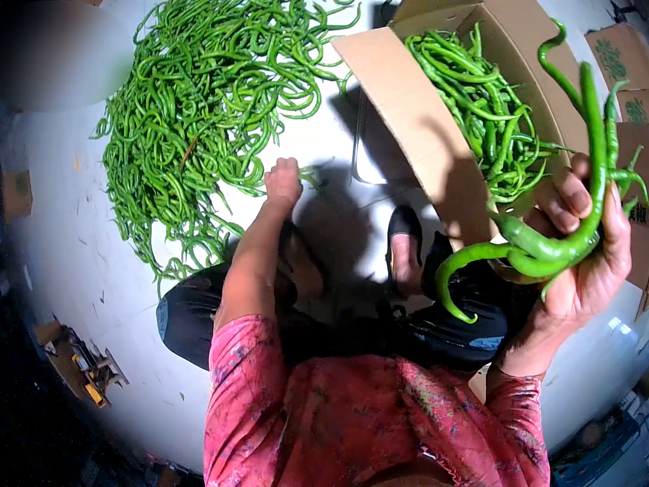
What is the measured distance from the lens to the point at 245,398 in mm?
201

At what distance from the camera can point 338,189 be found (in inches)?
24.85

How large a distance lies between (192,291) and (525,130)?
65.5cm

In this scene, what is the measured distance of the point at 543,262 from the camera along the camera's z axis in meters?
0.092

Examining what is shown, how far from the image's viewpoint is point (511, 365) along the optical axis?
0.231 meters

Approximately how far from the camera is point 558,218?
0.317 feet

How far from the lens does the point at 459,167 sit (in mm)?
283

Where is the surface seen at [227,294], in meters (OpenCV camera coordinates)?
(-0.129, 0.066, 0.309)

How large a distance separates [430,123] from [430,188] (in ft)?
0.277

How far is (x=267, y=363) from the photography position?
0.245 meters

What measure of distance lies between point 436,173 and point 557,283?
0.635 feet

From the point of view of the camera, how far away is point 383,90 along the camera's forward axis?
24.7 cm

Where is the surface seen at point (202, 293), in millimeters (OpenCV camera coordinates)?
(-180, 71, 329)

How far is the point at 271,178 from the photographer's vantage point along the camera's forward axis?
54.2cm

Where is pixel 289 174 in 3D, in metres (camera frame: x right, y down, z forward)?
(-0.078, -0.150, 0.531)

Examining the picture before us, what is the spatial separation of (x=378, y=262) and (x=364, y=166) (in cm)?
28.0
